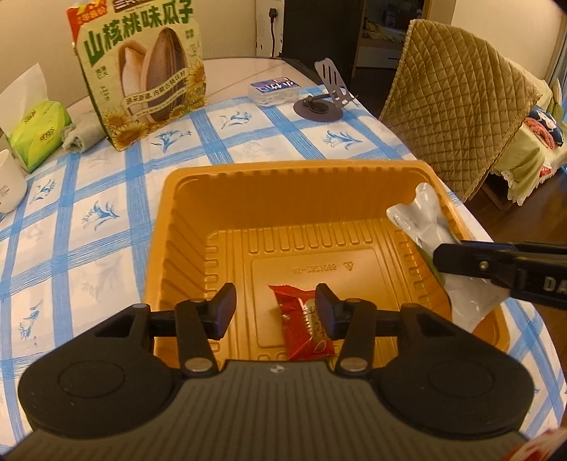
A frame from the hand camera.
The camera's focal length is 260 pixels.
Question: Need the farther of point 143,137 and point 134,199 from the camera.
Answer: Point 143,137.

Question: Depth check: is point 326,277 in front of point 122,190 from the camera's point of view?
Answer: Yes.

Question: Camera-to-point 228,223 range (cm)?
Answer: 26.6 cm.

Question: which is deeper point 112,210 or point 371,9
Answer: Point 371,9.

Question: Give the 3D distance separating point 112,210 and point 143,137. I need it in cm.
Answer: 15.4 cm.

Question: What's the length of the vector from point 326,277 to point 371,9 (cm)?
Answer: 405.7 cm.

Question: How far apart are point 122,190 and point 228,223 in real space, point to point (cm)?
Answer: 16.4 cm.

